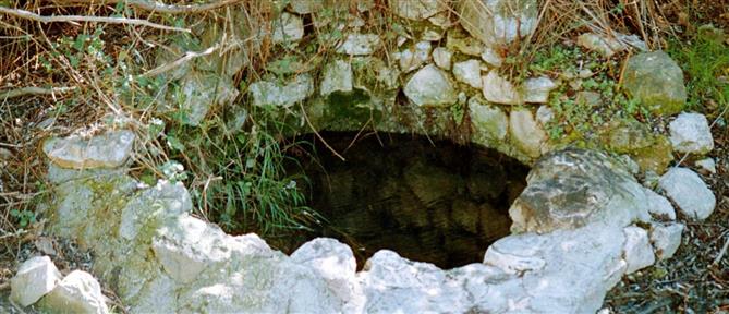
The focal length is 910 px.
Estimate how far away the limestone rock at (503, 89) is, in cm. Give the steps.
Edges: (482, 75), (518, 103)
Physical size ≈ 20.0 cm
Size in the image = √((518 − 482)² + (103 − 75)²) = 46 px
Distance = focal length × physical size / size in the image = 910 × 20.0 / 46 = 395.7 cm
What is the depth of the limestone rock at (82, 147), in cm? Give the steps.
Edges: (43, 151), (134, 141)
Physical size ≈ 31.9 cm
Size in the image = √((134 − 43)² + (151 − 141)²) = 92 px
Distance = focal length × physical size / size in the image = 910 × 31.9 / 92 = 315.5 cm
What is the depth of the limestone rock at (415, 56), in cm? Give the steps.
Edges: (398, 63), (431, 46)
Physical size ≈ 17.2 cm
Size in the image = √((431 − 398)² + (63 − 46)²) = 37 px
Distance = focal length × physical size / size in the image = 910 × 17.2 / 37 = 423.0 cm
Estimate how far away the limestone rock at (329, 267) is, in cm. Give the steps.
Edges: (295, 250), (351, 297)
Physical size ≈ 23.8 cm
Size in the image = √((351 − 295)² + (297 − 250)²) = 73 px
Distance = focal length × physical size / size in the image = 910 × 23.8 / 73 = 296.7 cm
